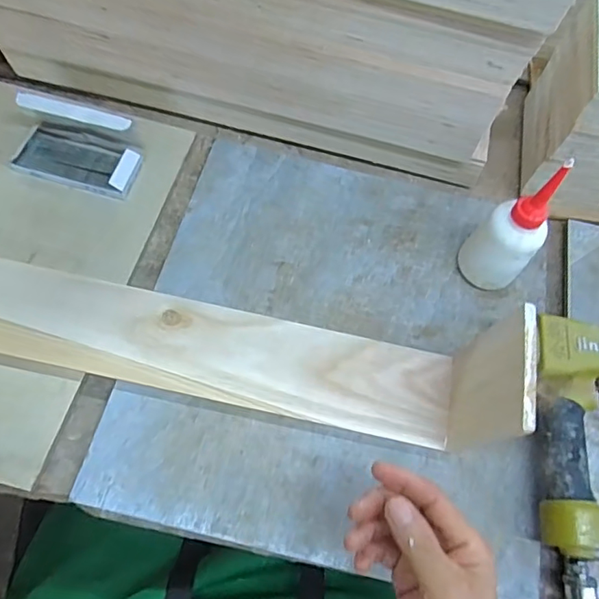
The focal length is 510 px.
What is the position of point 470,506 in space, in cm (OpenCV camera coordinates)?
(15.1, 18.2, 45.4)

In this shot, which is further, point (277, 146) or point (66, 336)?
point (277, 146)

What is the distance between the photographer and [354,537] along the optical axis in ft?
1.121

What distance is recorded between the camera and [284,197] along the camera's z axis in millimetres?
563

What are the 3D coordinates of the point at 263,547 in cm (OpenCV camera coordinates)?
(-2.9, 20.6, 43.6)

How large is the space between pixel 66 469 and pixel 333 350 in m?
0.256

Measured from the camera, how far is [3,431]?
1.502ft

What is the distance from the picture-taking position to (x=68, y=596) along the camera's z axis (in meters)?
0.469

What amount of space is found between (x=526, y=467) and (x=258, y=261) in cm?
32.4

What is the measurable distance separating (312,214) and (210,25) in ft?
0.690

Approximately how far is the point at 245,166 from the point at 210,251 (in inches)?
4.51

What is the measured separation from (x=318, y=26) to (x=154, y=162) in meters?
0.241

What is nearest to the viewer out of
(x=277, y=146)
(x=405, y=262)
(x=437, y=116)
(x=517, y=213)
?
(x=517, y=213)

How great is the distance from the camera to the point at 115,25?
0.494 m

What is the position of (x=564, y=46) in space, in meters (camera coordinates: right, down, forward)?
(0.291, -0.277, 0.532)

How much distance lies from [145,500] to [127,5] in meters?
0.445

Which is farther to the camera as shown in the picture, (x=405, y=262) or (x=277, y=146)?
(x=277, y=146)

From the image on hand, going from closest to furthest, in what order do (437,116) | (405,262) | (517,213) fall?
(517,213)
(437,116)
(405,262)

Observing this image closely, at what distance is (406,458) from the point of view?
0.467 metres

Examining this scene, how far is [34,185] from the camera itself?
1.787 feet

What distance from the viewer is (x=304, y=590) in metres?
0.474

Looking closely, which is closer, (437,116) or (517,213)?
(517,213)

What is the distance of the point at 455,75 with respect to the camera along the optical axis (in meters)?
0.440
